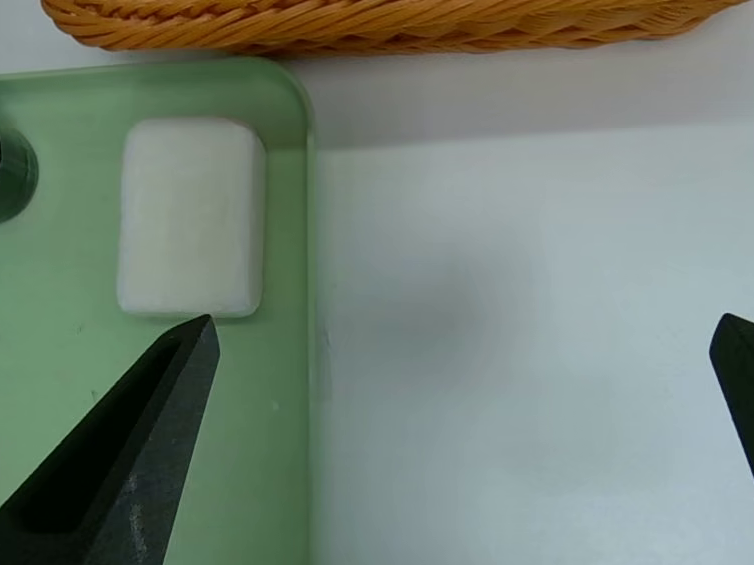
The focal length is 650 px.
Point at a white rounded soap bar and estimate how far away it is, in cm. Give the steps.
Location: (189, 266)
Opposite edges: (121, 214), (262, 218)
Size in the image = sqrt((262 - 121)^2 + (218 - 214)^2) = 141 px
True size ≈ 5.9 cm
Distance = focal length * true size / size in the image = 650 * 5.9 / 141 = 27.2 cm
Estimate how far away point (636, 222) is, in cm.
29.3
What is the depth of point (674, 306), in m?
0.286
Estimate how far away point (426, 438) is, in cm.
28.8
